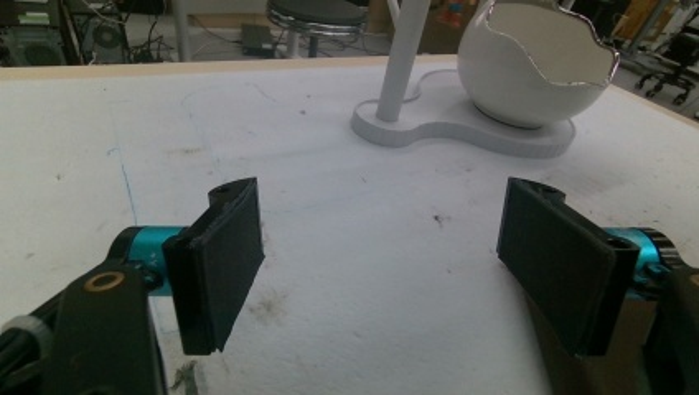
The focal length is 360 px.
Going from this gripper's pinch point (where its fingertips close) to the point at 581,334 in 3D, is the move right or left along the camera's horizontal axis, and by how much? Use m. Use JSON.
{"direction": "right", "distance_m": 0.038}

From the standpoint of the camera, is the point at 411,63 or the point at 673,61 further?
the point at 673,61

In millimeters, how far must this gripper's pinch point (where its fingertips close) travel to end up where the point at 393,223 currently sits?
119

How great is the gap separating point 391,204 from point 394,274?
59mm

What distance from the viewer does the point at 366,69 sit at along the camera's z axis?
0.432 m

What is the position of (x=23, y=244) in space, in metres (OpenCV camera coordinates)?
(-0.159, 0.023, 0.173)

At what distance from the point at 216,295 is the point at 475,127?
0.996ft

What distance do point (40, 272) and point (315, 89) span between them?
26.9 cm

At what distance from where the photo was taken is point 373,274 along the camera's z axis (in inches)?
7.76

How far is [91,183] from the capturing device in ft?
0.693

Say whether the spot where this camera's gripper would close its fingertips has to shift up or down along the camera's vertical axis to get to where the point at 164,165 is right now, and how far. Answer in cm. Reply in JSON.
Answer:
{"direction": "up", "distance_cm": 2.9}

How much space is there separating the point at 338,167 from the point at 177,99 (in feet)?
0.505

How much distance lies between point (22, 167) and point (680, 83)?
12.581 ft

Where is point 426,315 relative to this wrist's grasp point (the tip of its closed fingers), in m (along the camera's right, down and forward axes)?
(0.029, 0.053, 0.069)

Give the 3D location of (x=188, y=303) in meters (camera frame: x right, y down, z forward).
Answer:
(-0.032, 0.021, 0.071)

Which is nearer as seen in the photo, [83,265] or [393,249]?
[83,265]

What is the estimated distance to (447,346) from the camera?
0.171 meters

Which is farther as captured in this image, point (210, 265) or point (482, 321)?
point (482, 321)

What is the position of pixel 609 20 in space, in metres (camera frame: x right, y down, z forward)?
(2.217, -1.518, 3.035)

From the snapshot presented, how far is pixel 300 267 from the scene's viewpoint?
19.2 centimetres

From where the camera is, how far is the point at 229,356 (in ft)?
0.493

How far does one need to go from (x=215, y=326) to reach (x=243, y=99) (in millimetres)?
281

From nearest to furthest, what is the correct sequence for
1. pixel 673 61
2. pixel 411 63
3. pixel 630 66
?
pixel 411 63
pixel 673 61
pixel 630 66

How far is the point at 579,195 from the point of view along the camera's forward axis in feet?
0.976

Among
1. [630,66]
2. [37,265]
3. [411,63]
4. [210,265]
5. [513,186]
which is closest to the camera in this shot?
[210,265]

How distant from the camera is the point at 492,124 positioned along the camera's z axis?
0.338 m

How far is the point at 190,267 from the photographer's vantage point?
6.8cm
